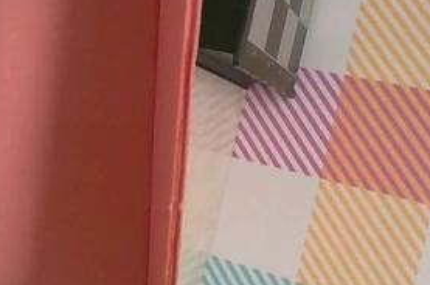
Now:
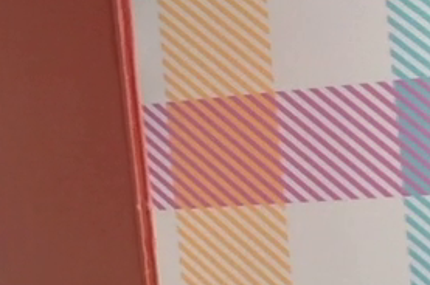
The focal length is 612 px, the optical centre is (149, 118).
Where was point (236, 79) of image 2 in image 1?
[423, 73]
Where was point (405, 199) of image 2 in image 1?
out of view
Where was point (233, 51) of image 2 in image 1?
[429, 45]
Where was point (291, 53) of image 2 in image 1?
out of view
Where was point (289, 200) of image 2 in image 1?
out of view
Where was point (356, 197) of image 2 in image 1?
out of view
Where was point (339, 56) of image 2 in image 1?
out of view
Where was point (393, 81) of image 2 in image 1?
out of view
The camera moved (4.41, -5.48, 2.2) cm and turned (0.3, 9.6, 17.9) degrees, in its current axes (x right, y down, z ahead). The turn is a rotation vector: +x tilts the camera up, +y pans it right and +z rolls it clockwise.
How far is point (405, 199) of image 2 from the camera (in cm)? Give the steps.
Same point in image 1: out of view, so can't triangulate
Depth by eye ≈ 45.7 cm
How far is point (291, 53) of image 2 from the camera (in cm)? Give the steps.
Same point in image 1: out of view, so can't triangulate
Depth by eye ≈ 47.4 cm
